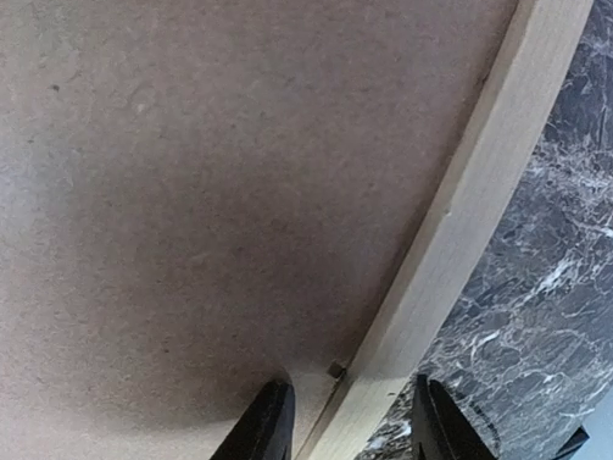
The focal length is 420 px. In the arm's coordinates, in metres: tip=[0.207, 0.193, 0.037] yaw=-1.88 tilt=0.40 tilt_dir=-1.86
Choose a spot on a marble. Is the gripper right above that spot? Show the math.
Marble: pixel (592, 248)
Spot straight below the gripper: (346, 389)
Gap right in the picture ≈ 0.131 m
Gap up in the picture ≈ -0.011 m, ignoring height (the point only appears above the landing spot because of the viewpoint)
Picture right, in the arm's axes = (cos(yaw), sin(yaw)) = (cos(-1.88), sin(-1.88)) = (-0.304, -0.953)
Picture up, in the arm's axes = (-sin(yaw), cos(yaw)) = (0.953, -0.304)
Move = gap right × picture right + gap up × picture up = 0.131 × (-0.304, -0.953) + (-0.011) × (0.953, -0.304) = (-0.050, -0.121) m
Goal = tip + move = (0.207, 0.193) + (-0.050, -0.121) = (0.157, 0.072) m
Length of the move = √((-0.050)² + (-0.121)²) = 0.131 m
Lined up (within 0.02 m)? 0.131 ≥ 0.02, so no
